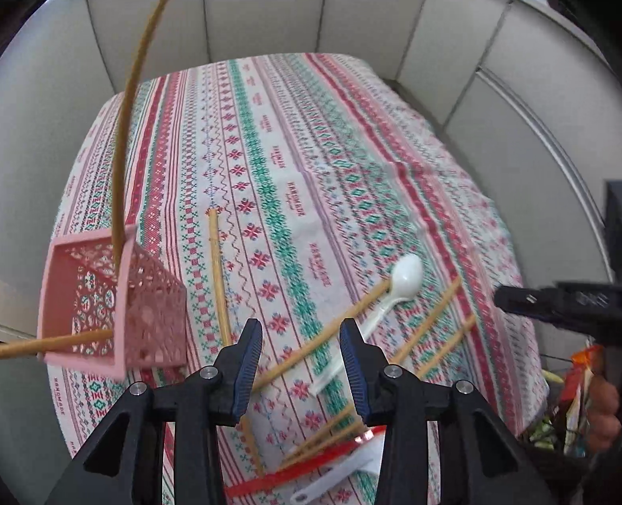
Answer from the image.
Prompt: Find the distance between point column 273, row 358 and the camera. Roughly is fine. Reply in plain English.
Response: It's roughly 180 millimeters from the lens.

Prompt: Give me the range from the camera to the patterned cloth located at column 294, row 162. Roughly is fine. Reply in plain English.
Response: The depth is 270 millimeters.

Prompt: Quick check: how far is point column 261, row 458 from the patterned cloth located at column 294, row 162? Roughly is fine. Reply in plain English.
Response: Just about 299 millimeters.

Prompt: Looking at this photo, would you say point column 273, row 441 is nearer to the camera than point column 301, row 61?
Response: Yep

Prompt: Give me the depth of point column 261, row 458. Roughly is fine. Reply in plain English.
Response: Somewhere near 142 millimeters.

Prompt: Farther one, point column 332, row 257 or point column 372, row 90? Reply in plain English.
Response: That would be point column 372, row 90.

